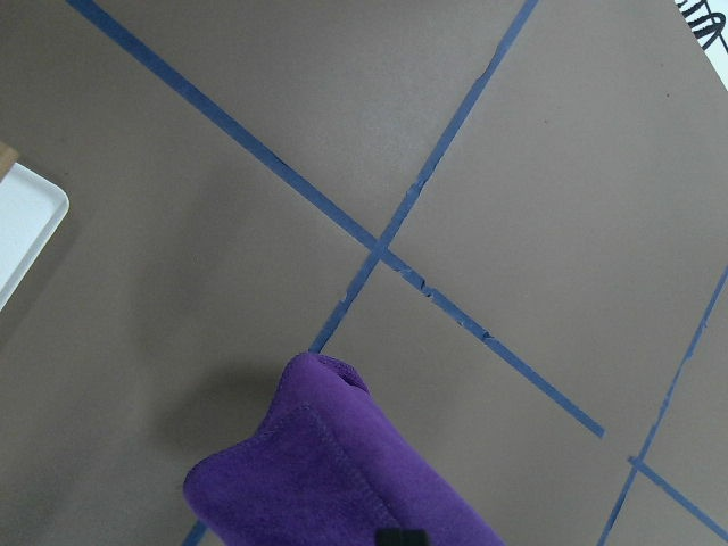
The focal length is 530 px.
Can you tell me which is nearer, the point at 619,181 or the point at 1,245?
the point at 1,245

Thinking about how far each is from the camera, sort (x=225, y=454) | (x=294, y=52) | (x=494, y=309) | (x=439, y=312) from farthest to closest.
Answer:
(x=494, y=309)
(x=439, y=312)
(x=294, y=52)
(x=225, y=454)

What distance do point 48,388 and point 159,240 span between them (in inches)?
4.09

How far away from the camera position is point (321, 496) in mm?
254

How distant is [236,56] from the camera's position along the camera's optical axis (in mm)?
334

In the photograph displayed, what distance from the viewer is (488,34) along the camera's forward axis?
1.400ft

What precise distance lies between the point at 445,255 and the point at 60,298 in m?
0.27

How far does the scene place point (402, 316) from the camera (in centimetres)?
40.8

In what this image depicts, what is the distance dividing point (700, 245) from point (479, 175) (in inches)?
12.75

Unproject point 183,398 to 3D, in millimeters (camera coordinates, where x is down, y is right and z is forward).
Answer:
(78, -115, 335)

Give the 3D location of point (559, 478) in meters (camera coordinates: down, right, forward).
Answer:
(0.195, 0.187, 0.509)

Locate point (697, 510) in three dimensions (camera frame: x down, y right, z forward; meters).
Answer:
(0.282, 0.401, 0.633)

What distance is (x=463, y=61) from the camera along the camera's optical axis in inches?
16.41

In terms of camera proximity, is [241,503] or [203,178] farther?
[203,178]

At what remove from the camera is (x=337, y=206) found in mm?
375

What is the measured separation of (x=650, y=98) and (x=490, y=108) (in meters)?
0.21

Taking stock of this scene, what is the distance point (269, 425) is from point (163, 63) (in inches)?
8.69

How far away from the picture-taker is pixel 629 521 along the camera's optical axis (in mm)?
567

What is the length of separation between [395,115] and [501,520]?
0.36 meters

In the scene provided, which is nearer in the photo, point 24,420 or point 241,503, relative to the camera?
point 241,503

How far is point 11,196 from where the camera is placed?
28.3 cm

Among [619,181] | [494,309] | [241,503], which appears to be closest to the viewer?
[241,503]

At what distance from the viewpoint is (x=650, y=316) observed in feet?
1.82
